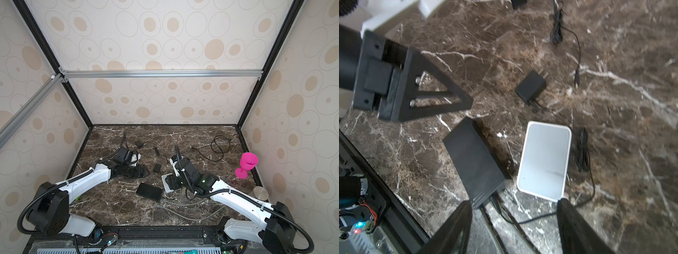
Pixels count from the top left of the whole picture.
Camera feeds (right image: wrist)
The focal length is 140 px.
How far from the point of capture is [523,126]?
0.865ft

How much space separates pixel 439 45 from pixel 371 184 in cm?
35.7

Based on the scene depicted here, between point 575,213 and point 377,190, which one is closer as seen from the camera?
point 575,213

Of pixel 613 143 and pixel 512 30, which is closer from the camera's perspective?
pixel 613 143

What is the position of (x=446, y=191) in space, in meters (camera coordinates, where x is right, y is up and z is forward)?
(-0.120, -0.117, 0.286)

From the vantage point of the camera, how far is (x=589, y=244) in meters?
0.060

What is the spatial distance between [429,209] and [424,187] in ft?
0.147

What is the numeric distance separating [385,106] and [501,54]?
25.0 cm

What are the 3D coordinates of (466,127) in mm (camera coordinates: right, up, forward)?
(-77, -1, 270)

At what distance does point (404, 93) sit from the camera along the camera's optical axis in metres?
0.133

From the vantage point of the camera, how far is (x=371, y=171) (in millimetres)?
363

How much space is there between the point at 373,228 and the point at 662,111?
559mm

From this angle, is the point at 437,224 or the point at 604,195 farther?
the point at 437,224

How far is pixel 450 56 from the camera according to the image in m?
0.373

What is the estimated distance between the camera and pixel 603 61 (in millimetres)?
242

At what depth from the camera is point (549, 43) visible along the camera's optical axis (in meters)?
0.286

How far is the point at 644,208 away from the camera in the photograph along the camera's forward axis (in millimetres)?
180

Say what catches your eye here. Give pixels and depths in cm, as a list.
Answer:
- white rounded plastic box [545,158]: 21.6 cm
